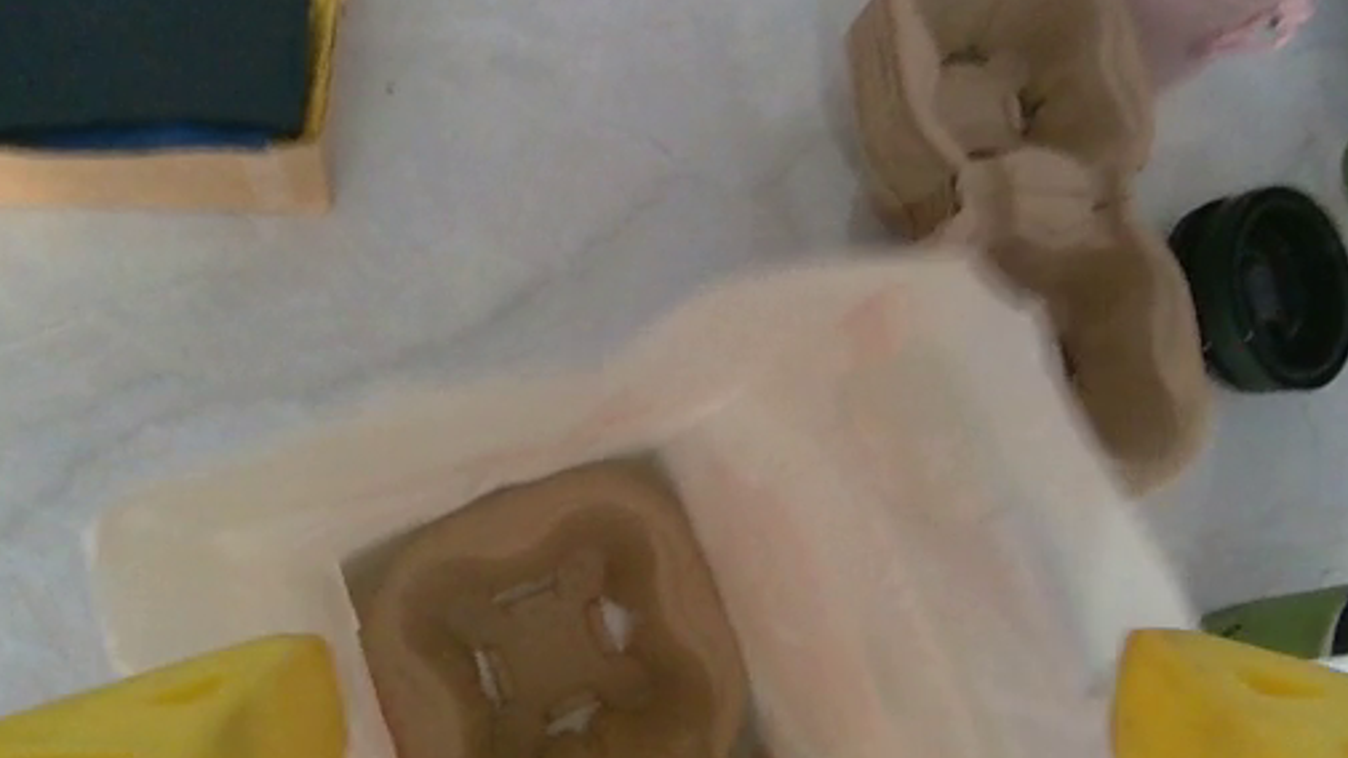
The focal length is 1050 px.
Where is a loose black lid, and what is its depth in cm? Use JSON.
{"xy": [1266, 289], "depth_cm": 46.9}
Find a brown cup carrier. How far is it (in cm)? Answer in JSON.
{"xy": [577, 676], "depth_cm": 35.2}
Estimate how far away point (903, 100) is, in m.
0.375
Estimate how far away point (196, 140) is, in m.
0.330
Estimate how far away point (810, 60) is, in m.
0.471
